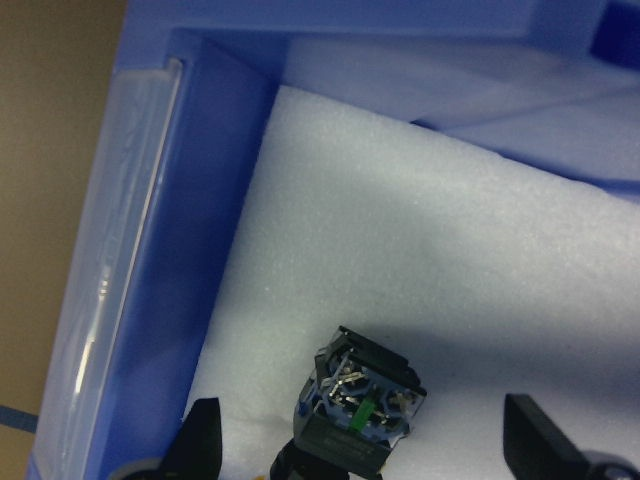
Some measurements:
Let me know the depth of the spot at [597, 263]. ~0.187m
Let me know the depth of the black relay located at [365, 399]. ~0.160m
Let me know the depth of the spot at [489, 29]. ~0.074m
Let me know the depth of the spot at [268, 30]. ~0.110m
